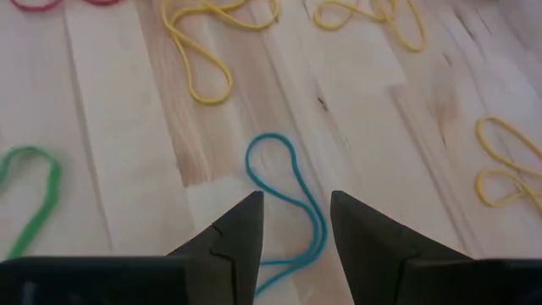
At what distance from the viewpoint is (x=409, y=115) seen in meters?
0.20

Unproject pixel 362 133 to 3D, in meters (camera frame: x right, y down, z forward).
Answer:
(0.063, -0.014, 0.190)

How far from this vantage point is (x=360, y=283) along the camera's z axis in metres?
0.08

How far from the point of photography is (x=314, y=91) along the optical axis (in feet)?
0.63

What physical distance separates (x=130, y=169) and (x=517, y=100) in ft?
0.96

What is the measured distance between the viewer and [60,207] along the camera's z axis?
0.484 feet

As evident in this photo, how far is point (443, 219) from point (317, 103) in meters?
0.11

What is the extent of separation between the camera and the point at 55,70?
6.59 inches

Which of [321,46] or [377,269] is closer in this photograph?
[377,269]

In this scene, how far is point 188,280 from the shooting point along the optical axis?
0.119ft

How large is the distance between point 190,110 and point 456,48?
21.8 centimetres

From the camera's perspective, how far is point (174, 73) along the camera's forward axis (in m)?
0.18

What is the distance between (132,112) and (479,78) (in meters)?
0.26

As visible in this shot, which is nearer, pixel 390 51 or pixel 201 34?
pixel 201 34

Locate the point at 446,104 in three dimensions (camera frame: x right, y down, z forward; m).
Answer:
(0.133, -0.038, 0.209)

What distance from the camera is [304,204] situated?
0.556 feet

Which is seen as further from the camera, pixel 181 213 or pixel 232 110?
pixel 232 110
